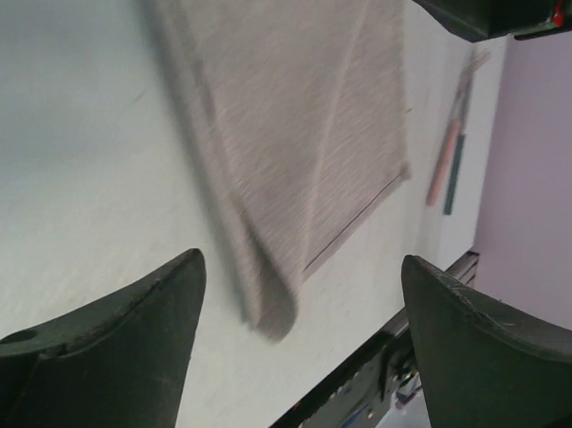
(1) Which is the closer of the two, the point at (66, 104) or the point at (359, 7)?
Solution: The point at (66, 104)
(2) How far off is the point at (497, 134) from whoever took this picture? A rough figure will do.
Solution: 727 mm
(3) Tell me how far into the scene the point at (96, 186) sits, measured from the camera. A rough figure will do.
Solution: 183 mm
